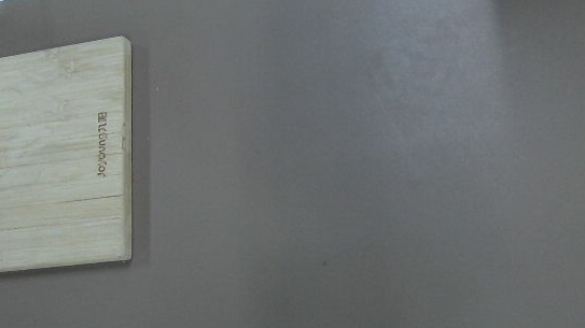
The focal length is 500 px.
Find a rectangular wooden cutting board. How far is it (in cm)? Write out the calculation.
Position in the image: (63, 99)
Edges: (63, 47), (63, 265)
Span in pixels = 265 − 47 = 218 px
Physical span ≈ 23.8 cm
Depth = focal length × physical span ÷ span in pixels = 500 × 23.8 ÷ 218 = 54.6 cm
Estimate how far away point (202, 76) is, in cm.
52.8
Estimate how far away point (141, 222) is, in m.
0.513
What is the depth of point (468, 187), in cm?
46.0
